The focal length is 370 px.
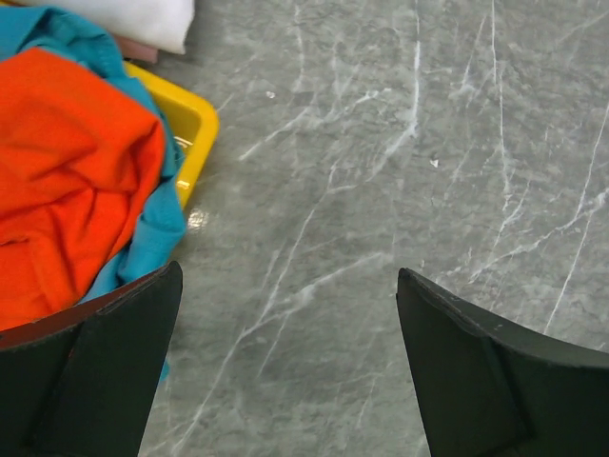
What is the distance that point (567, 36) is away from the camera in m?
0.445

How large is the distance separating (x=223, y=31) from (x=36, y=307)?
0.855 feet

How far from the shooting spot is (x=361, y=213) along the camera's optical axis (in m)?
0.351

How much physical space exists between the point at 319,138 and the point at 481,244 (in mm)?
202

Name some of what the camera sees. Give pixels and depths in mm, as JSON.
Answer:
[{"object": "white shirt", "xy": [133, 17], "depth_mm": 248}, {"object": "teal shirt", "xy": [152, 238], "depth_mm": 226}, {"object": "orange-red shirt", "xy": [67, 181], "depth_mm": 224}]

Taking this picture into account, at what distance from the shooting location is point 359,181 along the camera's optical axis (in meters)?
0.353

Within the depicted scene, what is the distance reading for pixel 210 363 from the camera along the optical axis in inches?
11.97

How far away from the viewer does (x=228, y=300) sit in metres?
0.311

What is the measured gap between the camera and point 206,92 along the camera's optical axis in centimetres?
31.8

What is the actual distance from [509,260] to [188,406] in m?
0.346

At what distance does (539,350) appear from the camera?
0.234 ft

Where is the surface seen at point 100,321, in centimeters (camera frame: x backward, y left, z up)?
(-9.1, 5.0, -2.2)

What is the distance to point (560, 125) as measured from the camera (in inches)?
17.01

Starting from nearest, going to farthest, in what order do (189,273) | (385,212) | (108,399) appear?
1. (108,399)
2. (189,273)
3. (385,212)

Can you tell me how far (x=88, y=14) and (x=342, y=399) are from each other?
0.351 m

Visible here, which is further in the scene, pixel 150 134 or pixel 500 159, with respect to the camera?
pixel 500 159

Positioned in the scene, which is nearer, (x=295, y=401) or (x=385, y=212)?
(x=295, y=401)

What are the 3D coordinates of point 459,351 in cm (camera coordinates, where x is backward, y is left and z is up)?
(-9.0, -3.8, -2.9)
